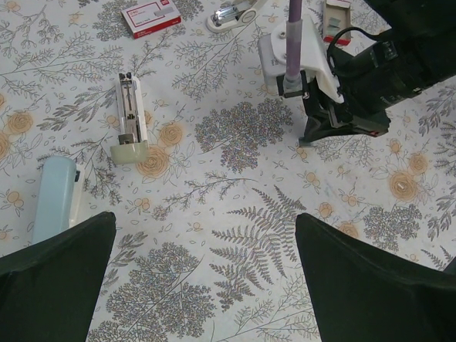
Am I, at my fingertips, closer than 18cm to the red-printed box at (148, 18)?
no
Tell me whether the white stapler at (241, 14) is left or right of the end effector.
Pretty sure it's right.
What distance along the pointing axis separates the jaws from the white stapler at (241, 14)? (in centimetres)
Approx. 34.5cm.
